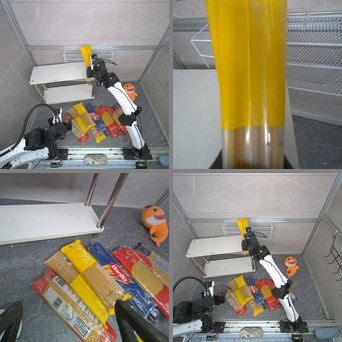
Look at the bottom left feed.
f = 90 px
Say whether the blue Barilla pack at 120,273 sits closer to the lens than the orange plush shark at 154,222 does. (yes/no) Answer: yes
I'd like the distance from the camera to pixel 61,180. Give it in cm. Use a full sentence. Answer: The depth of pixel 61,180 is 50.7 centimeters.
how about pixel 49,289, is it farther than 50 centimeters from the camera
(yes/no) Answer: no
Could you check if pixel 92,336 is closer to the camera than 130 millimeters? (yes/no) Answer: no
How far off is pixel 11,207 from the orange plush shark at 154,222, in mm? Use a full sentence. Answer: Taking depth into account, the orange plush shark at 154,222 and pixel 11,207 are 752 millimeters apart.
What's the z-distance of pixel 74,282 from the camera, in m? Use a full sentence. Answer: The estimated depth of pixel 74,282 from the camera is 0.322 meters.
